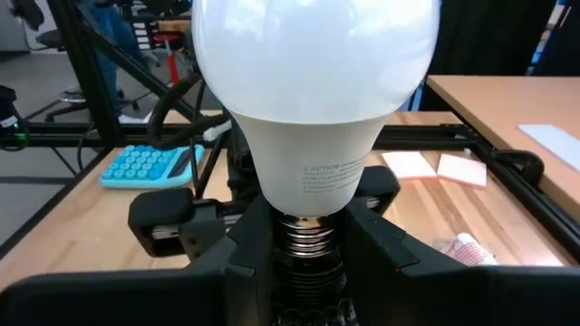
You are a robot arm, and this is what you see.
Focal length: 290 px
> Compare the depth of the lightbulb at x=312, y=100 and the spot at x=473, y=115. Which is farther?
spot at x=473, y=115
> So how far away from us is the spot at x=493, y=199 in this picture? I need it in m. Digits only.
0.466
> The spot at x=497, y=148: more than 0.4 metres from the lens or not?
Yes
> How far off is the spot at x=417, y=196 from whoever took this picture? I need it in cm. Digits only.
47.5
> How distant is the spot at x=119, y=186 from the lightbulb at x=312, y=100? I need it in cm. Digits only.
50.6
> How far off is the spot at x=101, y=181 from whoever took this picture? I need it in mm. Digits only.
478
